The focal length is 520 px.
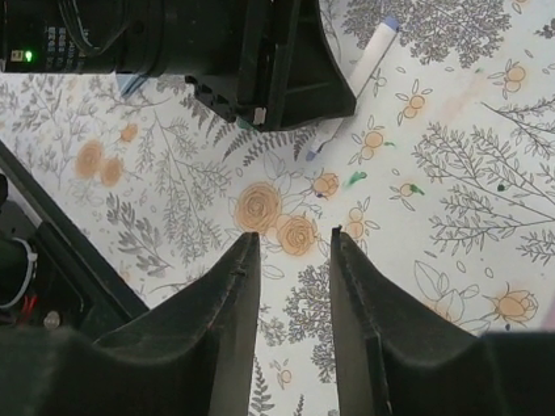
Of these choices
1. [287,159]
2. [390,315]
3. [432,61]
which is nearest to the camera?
[390,315]

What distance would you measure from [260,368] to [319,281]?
0.069 metres

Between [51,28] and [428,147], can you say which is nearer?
[51,28]

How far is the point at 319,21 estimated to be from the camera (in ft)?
0.898

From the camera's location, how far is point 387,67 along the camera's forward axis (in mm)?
342

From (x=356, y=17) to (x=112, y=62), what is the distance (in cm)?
19.8

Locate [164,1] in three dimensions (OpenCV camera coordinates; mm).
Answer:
(-52, -96, 236)

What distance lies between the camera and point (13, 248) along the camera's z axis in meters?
0.482

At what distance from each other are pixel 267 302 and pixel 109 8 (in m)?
0.209

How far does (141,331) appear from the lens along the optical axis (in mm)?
81

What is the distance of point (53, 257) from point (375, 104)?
1.087ft

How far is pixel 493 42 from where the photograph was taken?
305 mm

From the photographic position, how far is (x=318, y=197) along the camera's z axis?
34.8 cm

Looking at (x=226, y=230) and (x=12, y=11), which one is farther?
(x=226, y=230)

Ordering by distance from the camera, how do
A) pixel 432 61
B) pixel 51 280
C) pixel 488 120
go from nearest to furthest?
pixel 488 120
pixel 432 61
pixel 51 280

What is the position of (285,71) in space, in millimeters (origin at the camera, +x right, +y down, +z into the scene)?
(4, -73, 272)

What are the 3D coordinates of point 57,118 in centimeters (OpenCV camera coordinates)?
(-23.4, -9.5, 55.1)

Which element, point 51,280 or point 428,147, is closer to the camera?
point 428,147

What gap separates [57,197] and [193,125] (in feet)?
0.585

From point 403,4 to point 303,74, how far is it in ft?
0.352

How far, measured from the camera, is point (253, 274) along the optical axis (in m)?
0.129

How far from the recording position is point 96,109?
516mm

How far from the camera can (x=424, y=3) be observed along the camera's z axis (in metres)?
0.338
